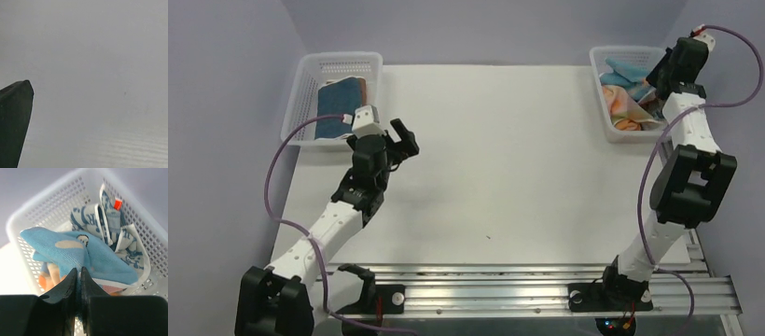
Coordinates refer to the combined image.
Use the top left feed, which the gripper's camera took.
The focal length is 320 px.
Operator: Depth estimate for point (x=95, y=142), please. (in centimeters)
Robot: ~31.5 centimeters.
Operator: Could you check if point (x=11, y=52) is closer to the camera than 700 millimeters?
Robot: Yep.
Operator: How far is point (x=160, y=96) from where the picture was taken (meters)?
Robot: ~0.342 meters.
